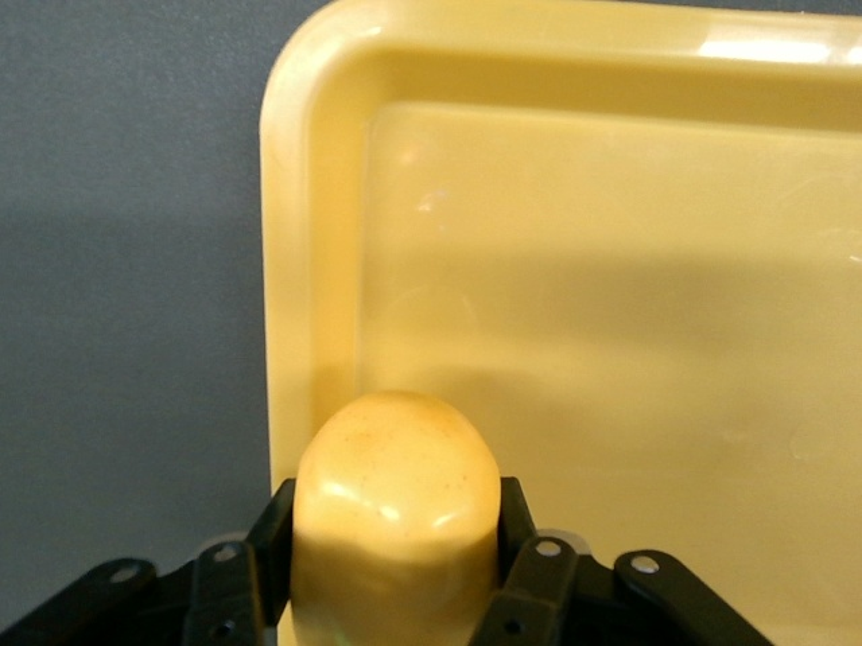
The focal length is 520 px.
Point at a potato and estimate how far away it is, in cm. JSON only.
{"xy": [395, 501], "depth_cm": 12.1}
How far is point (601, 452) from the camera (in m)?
0.199
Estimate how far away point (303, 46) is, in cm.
13.8
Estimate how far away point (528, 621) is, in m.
0.085
